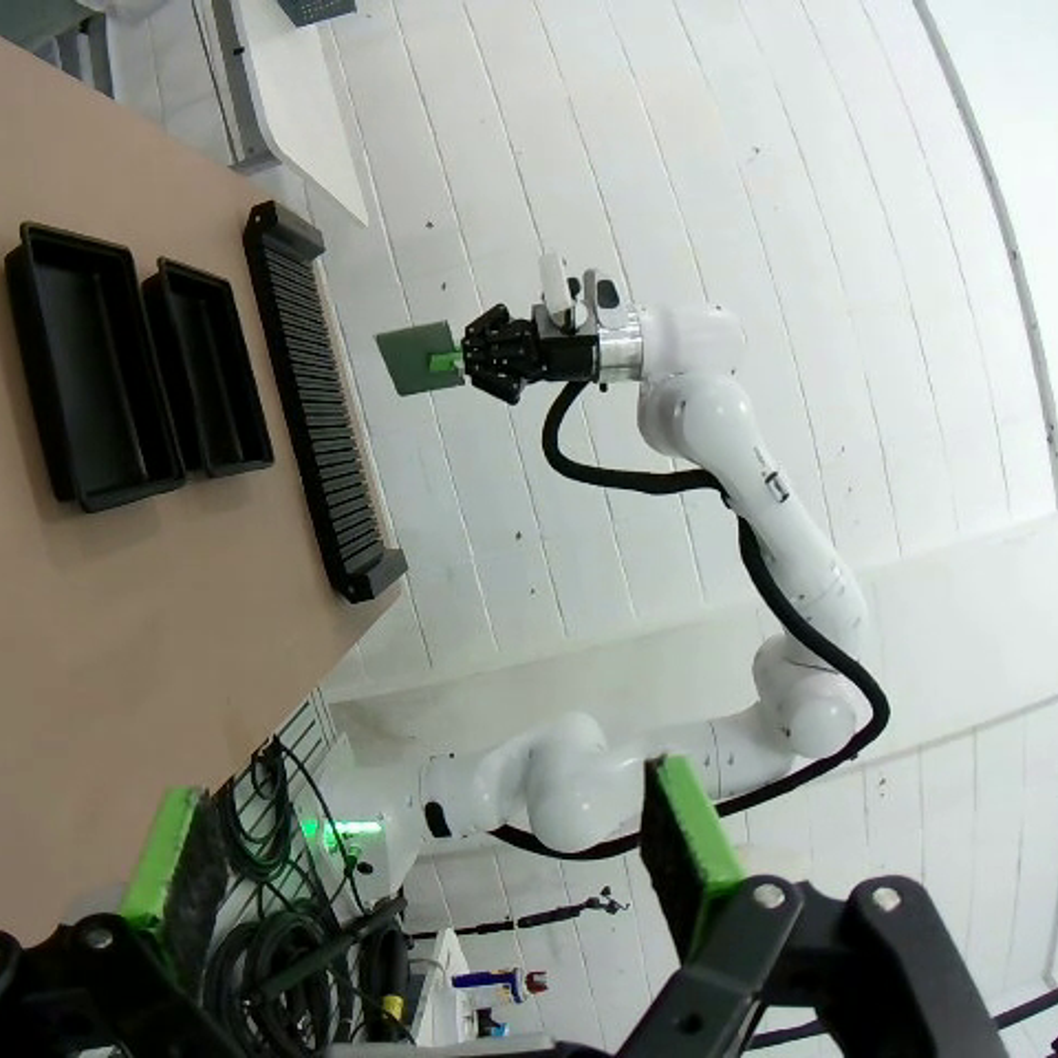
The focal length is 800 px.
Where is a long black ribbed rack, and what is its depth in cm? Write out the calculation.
Location: (283, 243)
Opposite edges: (271, 203), (373, 598)
Apparent size = √((373 - 271)² + (598 - 203)²) = 408 px
Actual size ≈ 47.7 cm
Distance from the camera = focal length × actual size / apparent size = 800 × 47.7 / 408 = 93.5 cm
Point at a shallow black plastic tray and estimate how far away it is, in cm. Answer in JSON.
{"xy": [82, 329], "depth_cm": 51.1}
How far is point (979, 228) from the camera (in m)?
1.751
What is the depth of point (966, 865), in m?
1.951
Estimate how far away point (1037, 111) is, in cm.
164.3
